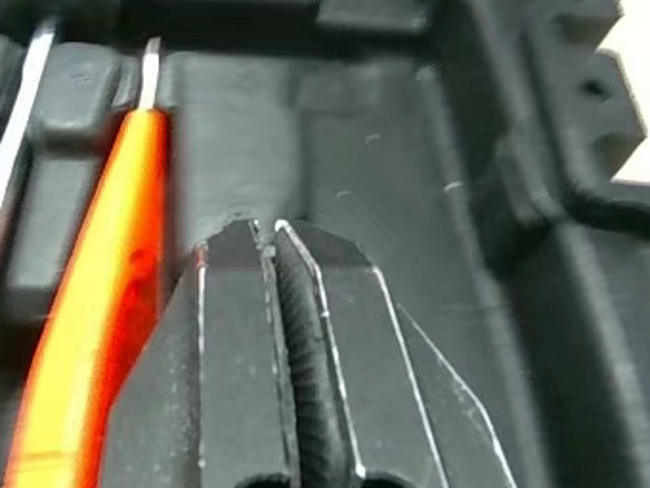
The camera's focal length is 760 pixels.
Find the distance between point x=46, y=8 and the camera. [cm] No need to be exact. 13 cm
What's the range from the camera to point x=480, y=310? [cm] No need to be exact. 13 cm
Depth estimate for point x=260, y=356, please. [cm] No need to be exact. 7 cm
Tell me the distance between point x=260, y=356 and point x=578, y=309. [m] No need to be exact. 0.06 m
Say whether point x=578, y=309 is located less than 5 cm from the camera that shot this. Nope
